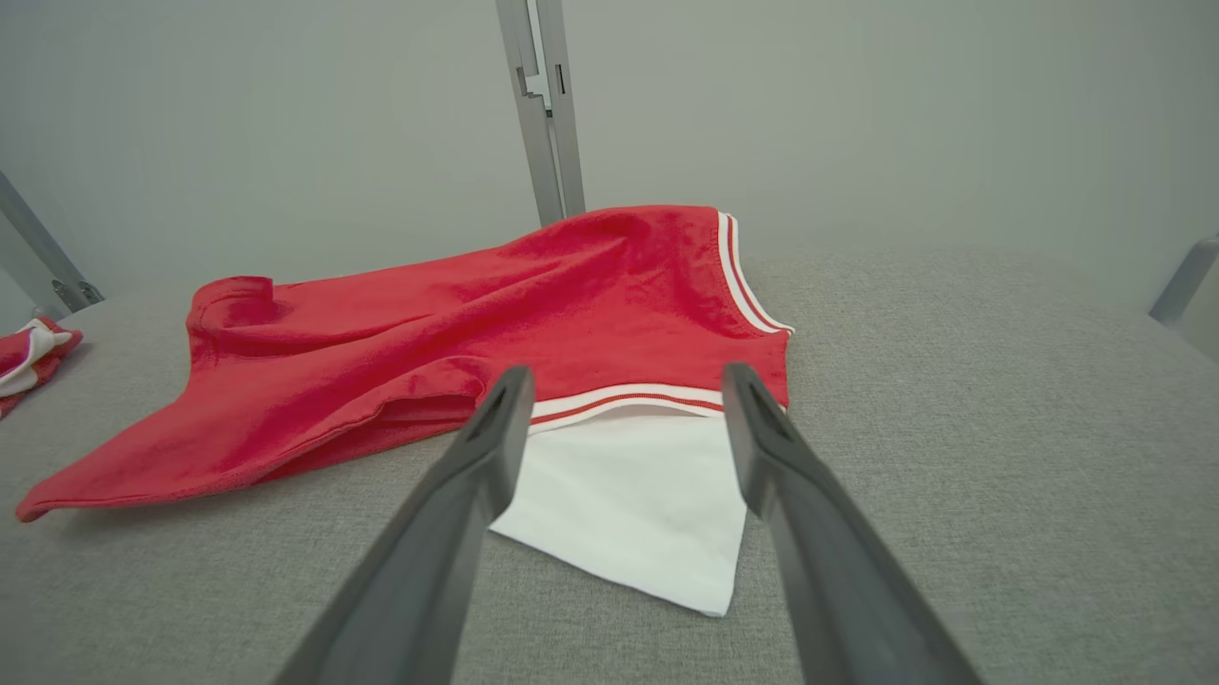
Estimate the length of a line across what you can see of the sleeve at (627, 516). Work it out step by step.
Real size ≈ 9.0 cm
Endpoints: (605, 580), (666, 407)
Size in pixels = √((666 - 605)² + (580 - 407)²) = 183 px
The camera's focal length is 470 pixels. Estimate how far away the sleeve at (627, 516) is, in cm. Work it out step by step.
Depth = focal length · real size / size in pixels = 470 · 9.0 / 183 = 23.1 cm
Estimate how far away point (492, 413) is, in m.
0.094
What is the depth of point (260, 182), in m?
0.745
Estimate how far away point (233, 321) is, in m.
0.345
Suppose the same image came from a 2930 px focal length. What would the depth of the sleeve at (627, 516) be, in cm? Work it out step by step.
Depth = focal length · real size / size in pixels = 2930 · 9.0 / 183 = 144.1 cm
